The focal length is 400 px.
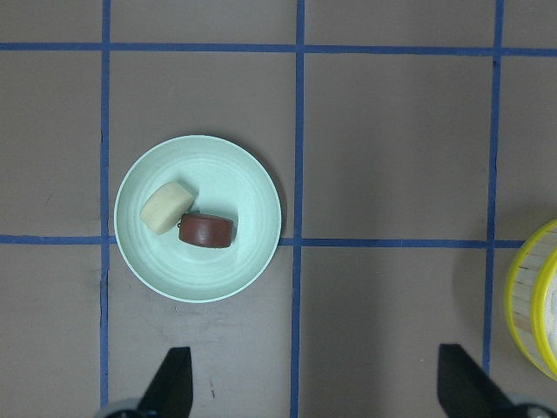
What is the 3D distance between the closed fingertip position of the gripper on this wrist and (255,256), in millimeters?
340

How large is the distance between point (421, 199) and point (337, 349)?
0.217 metres

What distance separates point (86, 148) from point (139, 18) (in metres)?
0.175

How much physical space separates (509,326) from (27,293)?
608 millimetres

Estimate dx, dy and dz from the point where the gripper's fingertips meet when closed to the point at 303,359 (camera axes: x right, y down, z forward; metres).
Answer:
(0.015, 0.133, 0.351)

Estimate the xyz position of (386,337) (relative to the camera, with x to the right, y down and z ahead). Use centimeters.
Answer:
(13.2, 16.4, 51.0)

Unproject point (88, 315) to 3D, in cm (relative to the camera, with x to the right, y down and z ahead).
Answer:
(-24.6, 13.6, 51.1)

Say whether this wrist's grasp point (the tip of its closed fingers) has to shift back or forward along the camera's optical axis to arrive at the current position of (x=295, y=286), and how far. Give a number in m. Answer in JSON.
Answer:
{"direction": "forward", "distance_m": 0.348}

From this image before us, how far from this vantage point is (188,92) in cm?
50.4

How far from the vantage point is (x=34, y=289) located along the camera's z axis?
51.0 cm

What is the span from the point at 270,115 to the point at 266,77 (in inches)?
1.88

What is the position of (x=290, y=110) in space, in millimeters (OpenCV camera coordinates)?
(10, -123, 504)

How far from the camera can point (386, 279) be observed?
50.8 centimetres

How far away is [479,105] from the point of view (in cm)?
50.3

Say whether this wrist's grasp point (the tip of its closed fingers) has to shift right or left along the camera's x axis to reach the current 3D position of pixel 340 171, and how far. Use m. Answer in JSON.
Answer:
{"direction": "right", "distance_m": 0.061}

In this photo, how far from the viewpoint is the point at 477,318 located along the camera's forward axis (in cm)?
50.8

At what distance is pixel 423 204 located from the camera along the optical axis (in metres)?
0.506

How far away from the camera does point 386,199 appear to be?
50.6 centimetres

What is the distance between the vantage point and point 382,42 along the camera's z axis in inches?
19.75

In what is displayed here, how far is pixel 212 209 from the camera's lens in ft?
1.654

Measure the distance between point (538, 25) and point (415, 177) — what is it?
0.244 metres

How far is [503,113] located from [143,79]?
0.453m
